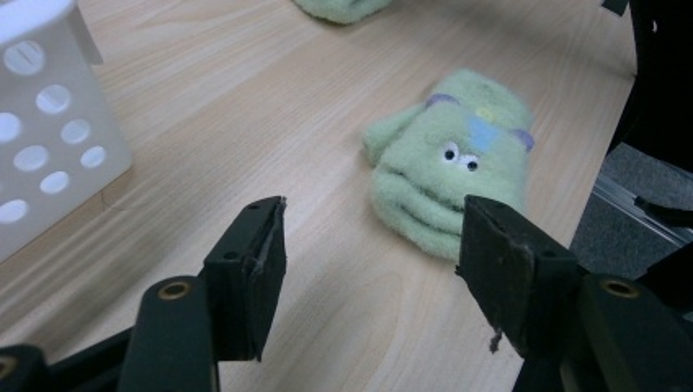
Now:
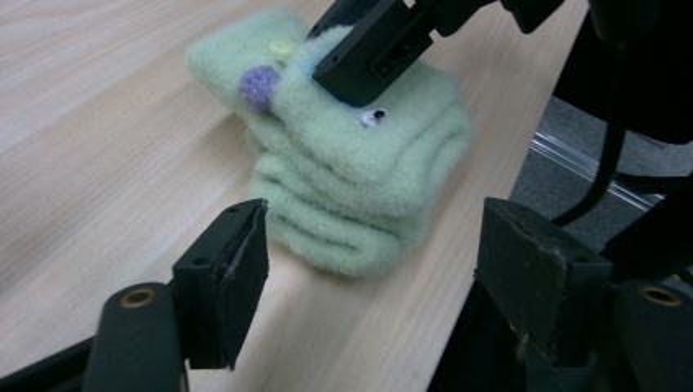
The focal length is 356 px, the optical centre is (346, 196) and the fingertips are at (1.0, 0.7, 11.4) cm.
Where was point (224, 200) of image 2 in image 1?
[343, 189]
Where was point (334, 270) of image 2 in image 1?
[443, 255]
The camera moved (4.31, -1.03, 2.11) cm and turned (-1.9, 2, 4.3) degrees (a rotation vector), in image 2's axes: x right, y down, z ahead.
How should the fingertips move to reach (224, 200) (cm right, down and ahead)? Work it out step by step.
In image 1: (343, 189)
Lens distortion: small
With the camera's turn undone = (343, 189) rotated by (1.9, -2, -4.3) degrees = (330, 178)
Shift in x = 330 - 224 = 106 px
Pixels from centre = 330 - 346 = -16 px
Depth = (focal length * move right - pixels from centre * move ahead) / shift = (356 * 4.31 - (-16) * 2.11) / 106 = (1534.36 - (-33.76)) / 106 = 1568.12 / 106 = 14.8 cm
Right of the camera = (x - centre x) * depth / focal length = (224 - 346) * 14.8 / 356 = -5.1 cm
Down from the camera = (y - centre y) * depth / focal length = (200 - 196) * 14.8 / 356 = 0.2 cm
From the fingertips = (right, down, depth) - fingertips = (-5.1, 0.2, 14.8) - (1.0, 0.7, 11.4) = (-6.1, -0.5, 3.4) cm
Is that point where the fingertips would close? no
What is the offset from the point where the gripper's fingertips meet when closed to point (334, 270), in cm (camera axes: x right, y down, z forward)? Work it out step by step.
In image 1: (443, 255)
Lens distortion: small
With the camera's turn undone = (443, 255) rotated by (1.9, -2, -4.3) degrees = (433, 236)
Shift in x = 433 - 334 = 99 px
Pixels from centre = 433 - 346 = 87 px
Depth = (focal length * move right - pixels from centre * move ahead) / shift = (356 * 4.31 - 87 * 2.11) / 99 = (1534.36 - 183.57) / 99 = 1350.79 / 99 = 13.6 cm
Right of the camera = (x - centre x) * depth / focal length = (334 - 346) * 13.6 / 356 = -0.5 cm
Down from the camera = (y - centre y) * depth / focal length = (270 - 196) * 13.6 / 356 = 2.8 cm
From the fingertips = (right, down, depth) - fingertips = (-0.5, 2.8, 13.6) - (1.0, 0.7, 11.4) = (-1.5, 2.1, 2.2) cm
Is that point where the fingertips would close? no
